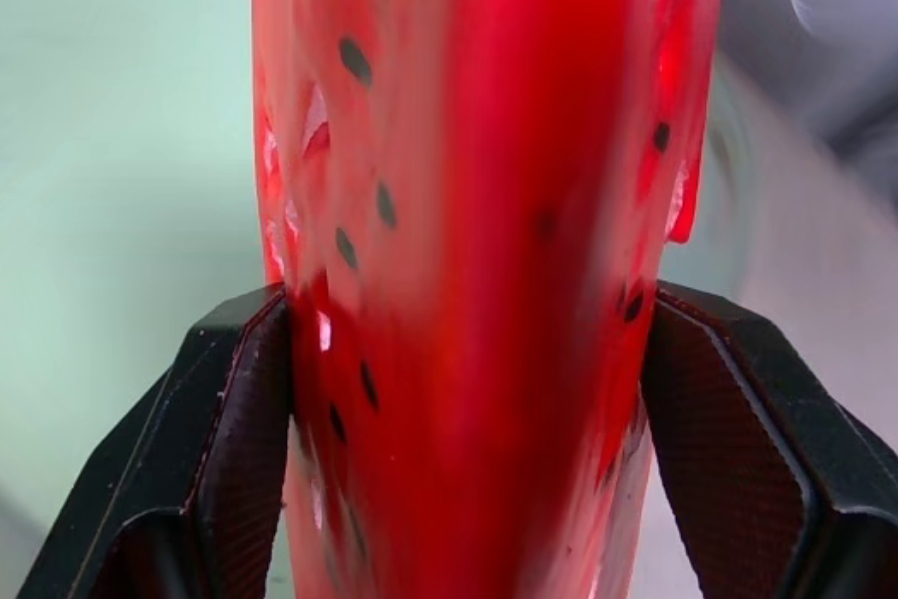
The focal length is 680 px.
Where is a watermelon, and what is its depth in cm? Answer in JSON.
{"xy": [467, 445], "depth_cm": 6.6}
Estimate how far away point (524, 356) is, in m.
0.063
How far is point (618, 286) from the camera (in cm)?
6.9
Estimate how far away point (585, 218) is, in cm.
6.1
